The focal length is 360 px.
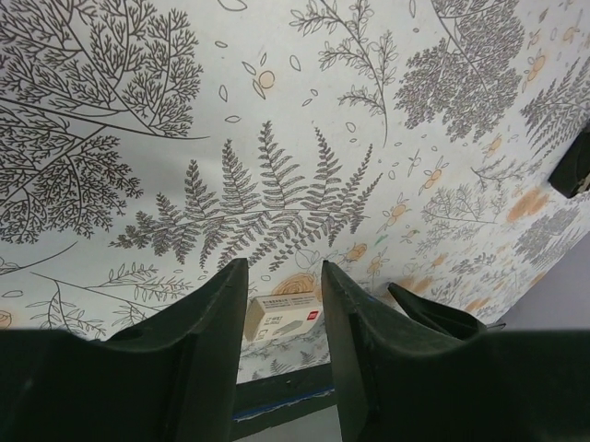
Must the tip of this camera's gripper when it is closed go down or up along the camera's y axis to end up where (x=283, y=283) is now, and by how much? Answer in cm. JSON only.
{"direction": "down", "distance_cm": 2.3}

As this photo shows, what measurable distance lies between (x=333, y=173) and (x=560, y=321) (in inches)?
28.93

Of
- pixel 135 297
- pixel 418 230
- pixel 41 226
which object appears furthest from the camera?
pixel 418 230

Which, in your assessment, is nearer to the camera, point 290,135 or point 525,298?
point 290,135

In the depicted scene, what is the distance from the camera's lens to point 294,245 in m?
0.230

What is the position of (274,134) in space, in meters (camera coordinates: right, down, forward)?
(-0.006, -0.042, 0.169)

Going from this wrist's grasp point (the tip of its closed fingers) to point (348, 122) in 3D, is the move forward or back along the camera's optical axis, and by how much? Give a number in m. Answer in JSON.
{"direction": "forward", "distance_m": 0.038}

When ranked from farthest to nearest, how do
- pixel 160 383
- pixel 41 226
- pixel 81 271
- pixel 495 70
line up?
pixel 495 70 > pixel 81 271 > pixel 41 226 > pixel 160 383

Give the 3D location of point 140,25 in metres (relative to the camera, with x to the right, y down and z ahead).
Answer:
(-0.047, -0.064, 0.115)

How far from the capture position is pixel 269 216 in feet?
0.663

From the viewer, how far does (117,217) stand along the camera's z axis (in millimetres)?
155

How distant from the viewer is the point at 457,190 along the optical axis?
29.2 cm

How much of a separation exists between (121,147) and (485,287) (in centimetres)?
53.5

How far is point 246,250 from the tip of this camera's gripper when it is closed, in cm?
6.5

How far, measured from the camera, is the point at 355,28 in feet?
0.506

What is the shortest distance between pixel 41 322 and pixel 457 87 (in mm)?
256

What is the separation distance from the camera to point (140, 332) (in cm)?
7.3

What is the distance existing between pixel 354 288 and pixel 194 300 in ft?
0.153

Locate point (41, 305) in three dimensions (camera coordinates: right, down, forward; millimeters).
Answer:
(-113, 37, 164)

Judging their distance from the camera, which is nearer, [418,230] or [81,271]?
[81,271]

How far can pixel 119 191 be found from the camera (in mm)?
148

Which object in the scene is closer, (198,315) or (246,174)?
(198,315)

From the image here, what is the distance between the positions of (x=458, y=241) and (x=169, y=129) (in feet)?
1.036

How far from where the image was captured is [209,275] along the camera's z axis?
20.8 centimetres

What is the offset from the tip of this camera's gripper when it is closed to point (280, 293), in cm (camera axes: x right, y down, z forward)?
(-0.4, 3.1, 10.8)

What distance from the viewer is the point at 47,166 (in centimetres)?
12.8
